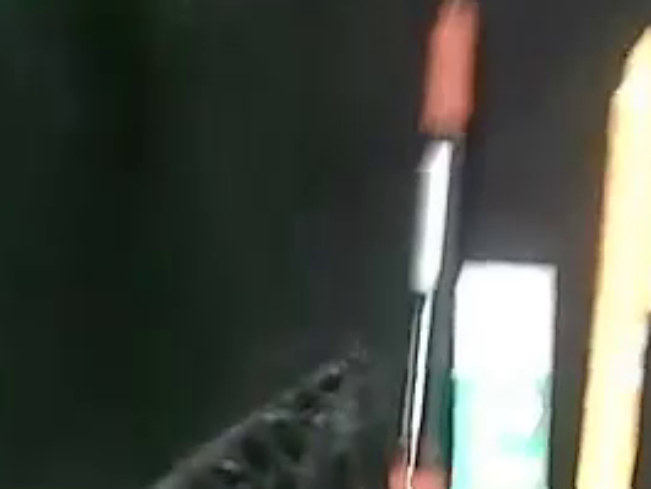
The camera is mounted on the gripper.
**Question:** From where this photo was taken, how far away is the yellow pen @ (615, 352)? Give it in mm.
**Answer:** 227mm.

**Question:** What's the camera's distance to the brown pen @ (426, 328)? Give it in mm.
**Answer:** 230mm.

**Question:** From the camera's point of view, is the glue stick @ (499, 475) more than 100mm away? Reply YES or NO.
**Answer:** YES.

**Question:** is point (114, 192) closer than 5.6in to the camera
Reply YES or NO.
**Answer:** NO.

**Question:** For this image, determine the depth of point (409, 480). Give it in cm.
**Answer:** 22.5cm.

